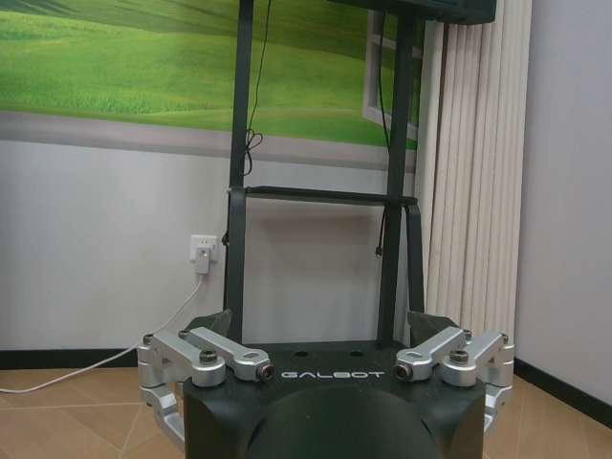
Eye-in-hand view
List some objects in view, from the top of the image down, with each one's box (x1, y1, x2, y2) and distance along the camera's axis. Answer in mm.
1. beige curtain: [415, 0, 531, 336]; 1245 mm
2. thin black cable: [244, 0, 272, 176]; 1237 mm
3. green landscape mural: [0, 0, 383, 145]; 1163 mm
4. black metal stand: [224, 0, 425, 343]; 1053 mm
5. white wall socket: [189, 235, 219, 262]; 1211 mm
6. white power adapter: [194, 245, 211, 274]; 1194 mm

